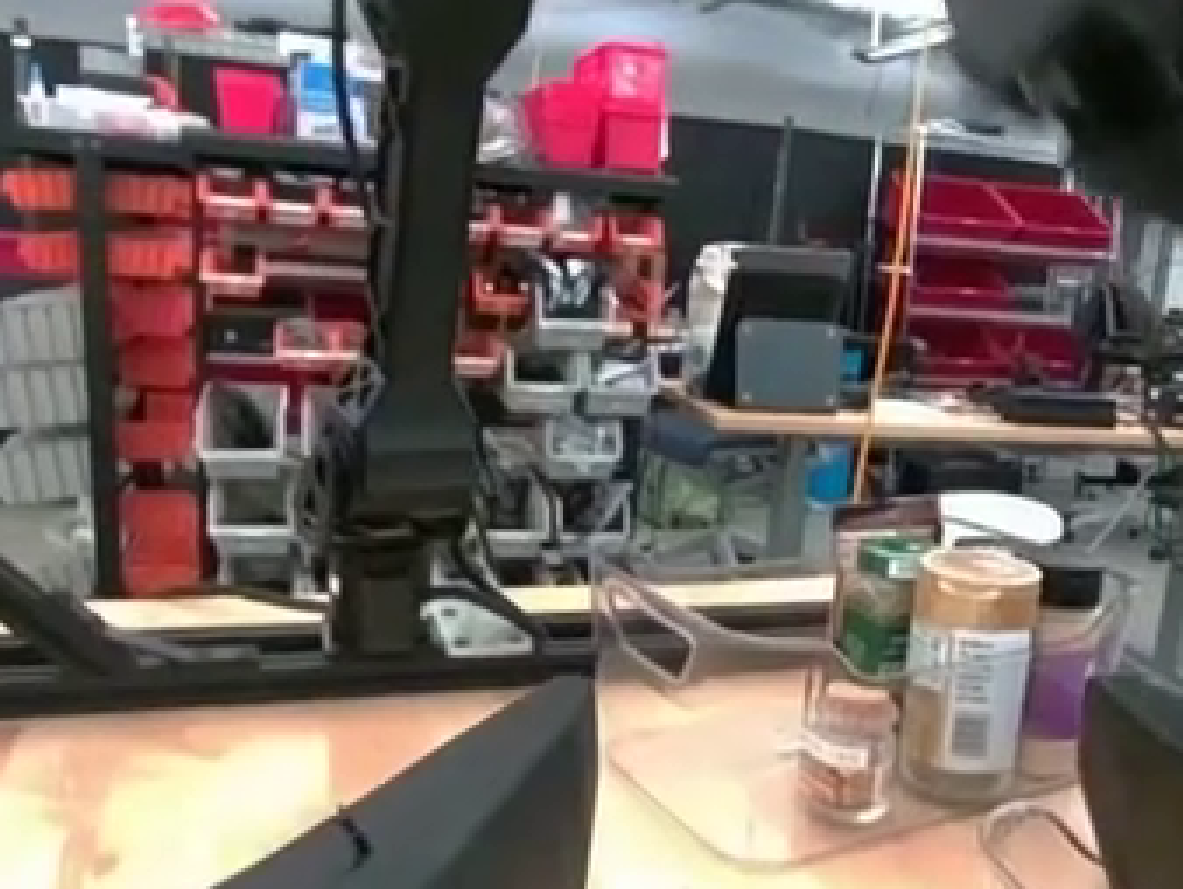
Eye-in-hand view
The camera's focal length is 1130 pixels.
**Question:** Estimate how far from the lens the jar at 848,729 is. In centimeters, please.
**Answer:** It's about 51.2 cm away.

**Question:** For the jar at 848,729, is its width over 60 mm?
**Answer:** no

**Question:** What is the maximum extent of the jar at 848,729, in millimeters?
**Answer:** About 62 mm, I think.

